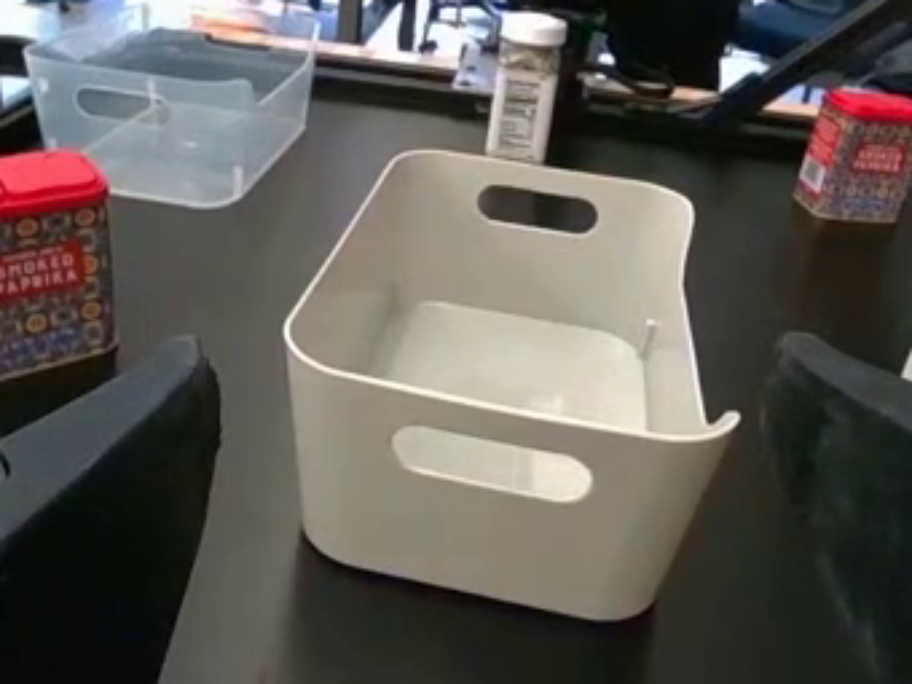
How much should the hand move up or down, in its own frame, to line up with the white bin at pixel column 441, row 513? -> Down: 0.135 m.
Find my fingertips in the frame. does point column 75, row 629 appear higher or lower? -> Lower.
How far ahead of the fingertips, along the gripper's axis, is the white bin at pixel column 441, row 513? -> About 0.147 m.
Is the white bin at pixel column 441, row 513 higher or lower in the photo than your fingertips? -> Lower.
